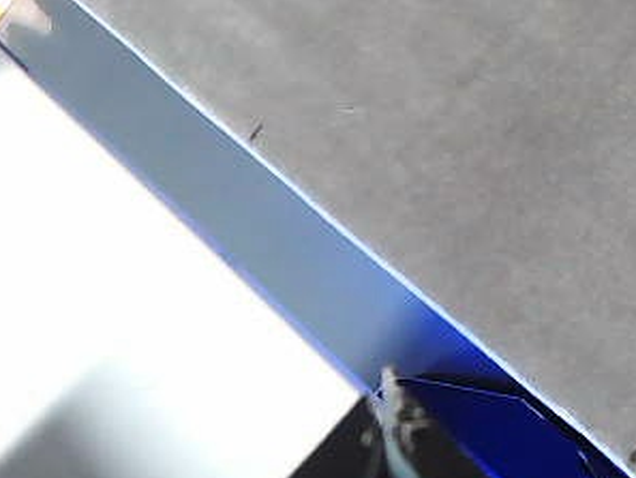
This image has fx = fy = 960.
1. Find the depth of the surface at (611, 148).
35.9 centimetres
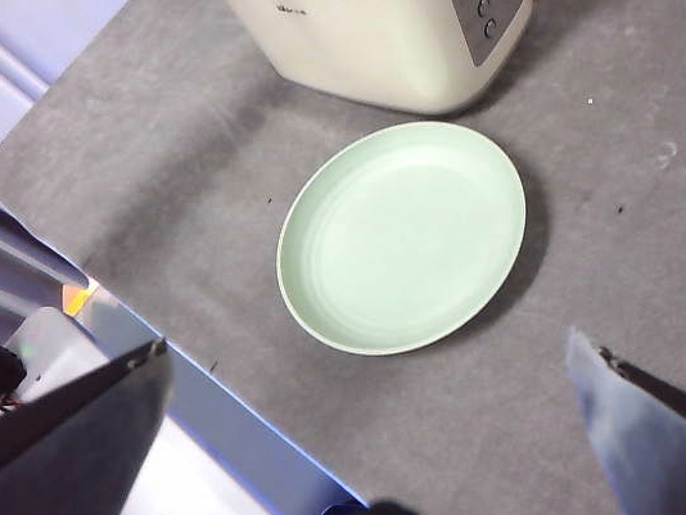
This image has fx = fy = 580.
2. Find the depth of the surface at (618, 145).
41.1 centimetres
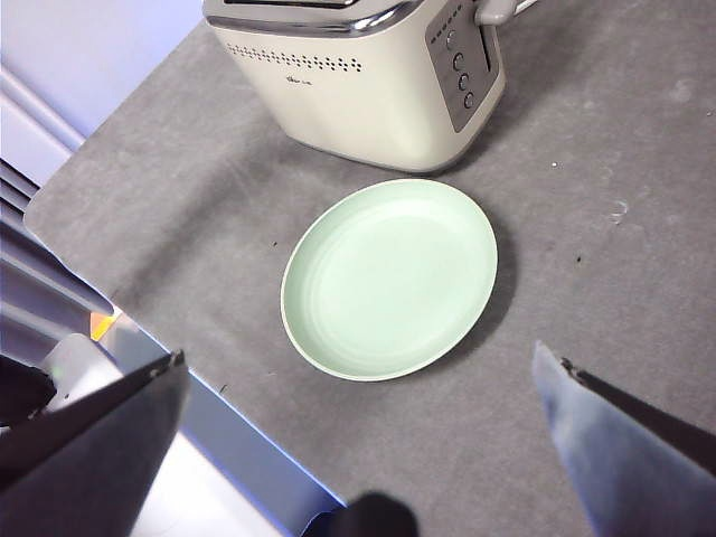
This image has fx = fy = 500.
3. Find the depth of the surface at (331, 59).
40.4 centimetres
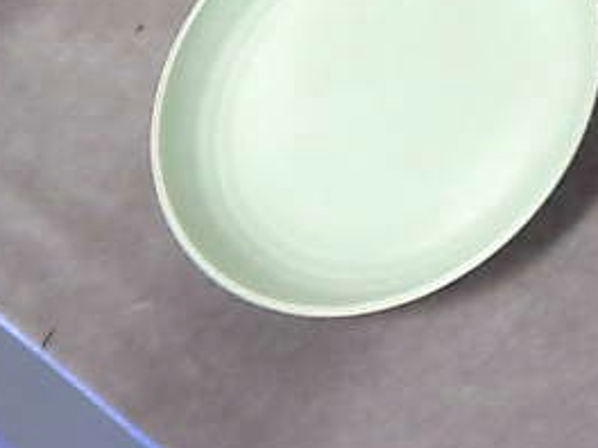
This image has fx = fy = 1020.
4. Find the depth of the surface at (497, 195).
38.6 centimetres
